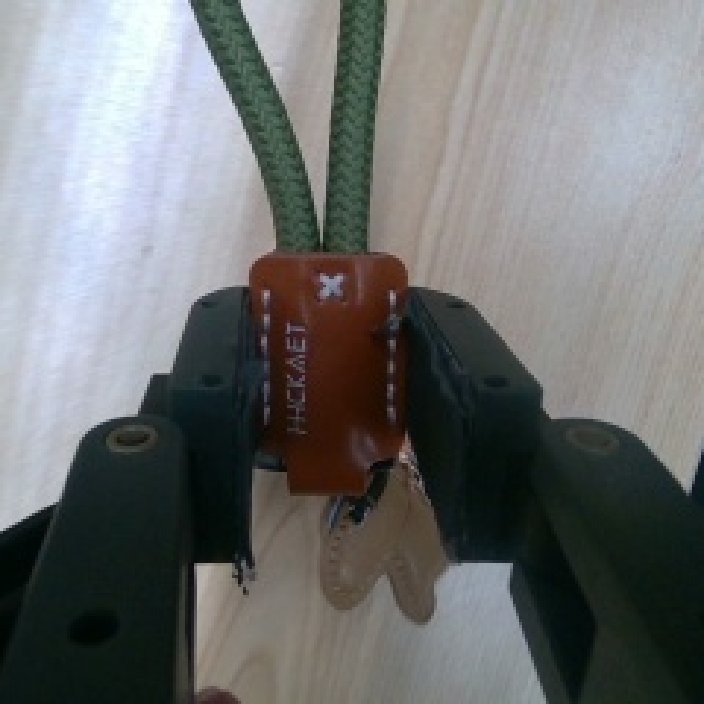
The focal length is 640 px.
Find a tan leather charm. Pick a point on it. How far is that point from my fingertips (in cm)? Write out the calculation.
Where the fingertips would meet: pixel (315, 324), depth ≈ 10.8 cm
Tan leather charm: pixel (327, 297), depth ≈ 9.9 cm
Forward = object depth − fingertip depth = 9.9 − 10.8 = -0.9 cm
Right of the fingertips ≈ 0.1 cm
Down from the fingertips ≈ -0.4 cm
Total distance = √(forward² + right² + down²) = √((-0.9)² + 0.1² + (-0.4)²) = 1.0 cm
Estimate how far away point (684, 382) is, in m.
0.169
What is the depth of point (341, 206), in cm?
10.3
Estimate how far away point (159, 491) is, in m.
0.068
